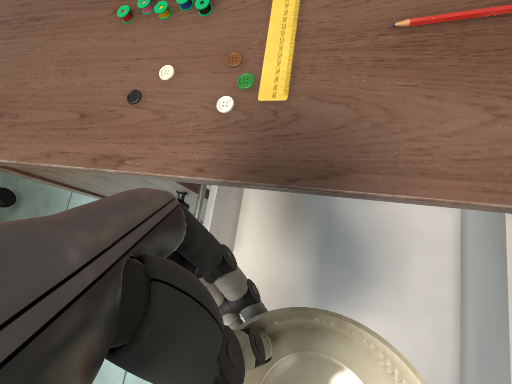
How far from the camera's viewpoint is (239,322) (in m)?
0.159

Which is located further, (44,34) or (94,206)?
(44,34)

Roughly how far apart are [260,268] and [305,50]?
0.359 meters

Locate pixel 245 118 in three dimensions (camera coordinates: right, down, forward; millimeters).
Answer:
(-12, -83, 312)

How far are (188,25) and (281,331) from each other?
1.254ft

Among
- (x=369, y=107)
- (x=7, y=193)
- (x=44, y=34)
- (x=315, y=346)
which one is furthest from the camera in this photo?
(x=7, y=193)

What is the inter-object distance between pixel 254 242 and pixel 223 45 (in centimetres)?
33.0

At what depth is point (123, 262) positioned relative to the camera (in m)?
0.069

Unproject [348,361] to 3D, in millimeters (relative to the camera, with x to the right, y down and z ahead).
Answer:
(50, 92, 151)

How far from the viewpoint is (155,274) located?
74mm

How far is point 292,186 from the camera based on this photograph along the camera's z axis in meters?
0.279

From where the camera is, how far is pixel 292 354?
0.161 metres

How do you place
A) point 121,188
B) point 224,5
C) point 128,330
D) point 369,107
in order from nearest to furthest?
point 128,330 < point 369,107 < point 224,5 < point 121,188

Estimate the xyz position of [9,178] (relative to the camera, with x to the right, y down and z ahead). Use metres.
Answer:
(-1.417, -0.078, 1.597)

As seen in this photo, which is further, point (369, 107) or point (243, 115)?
point (243, 115)

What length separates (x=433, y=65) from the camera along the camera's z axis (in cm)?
27.3

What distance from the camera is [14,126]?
408 millimetres

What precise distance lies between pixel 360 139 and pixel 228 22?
229mm

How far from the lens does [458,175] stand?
24.3cm

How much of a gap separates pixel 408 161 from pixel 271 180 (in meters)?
0.129

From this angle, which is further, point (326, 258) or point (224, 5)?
point (326, 258)

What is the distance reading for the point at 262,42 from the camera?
13.08 inches

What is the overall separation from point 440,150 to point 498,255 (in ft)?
0.615
